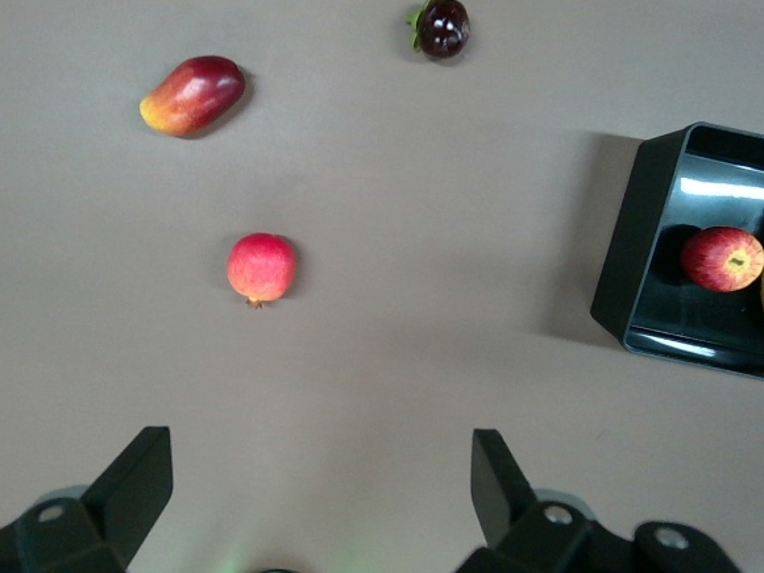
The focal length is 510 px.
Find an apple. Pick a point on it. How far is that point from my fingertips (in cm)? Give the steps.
Where the fingertips would meet: at (321, 455), depth ≈ 16.4 cm
Apple: at (722, 257), depth ≈ 55.0 cm
Forward = object depth - fingertip depth = 55.0 - 16.4 = 38.6 cm
Right of the fingertips ≈ 41.2 cm
Down from the fingertips ≈ -6.8 cm
Total distance = √(forward² + right² + down²) = √(38.6² + 41.2² + (-6.8)²) = 56.9 cm
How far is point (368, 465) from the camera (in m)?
0.673
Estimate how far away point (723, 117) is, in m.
0.594
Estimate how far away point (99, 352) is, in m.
0.653
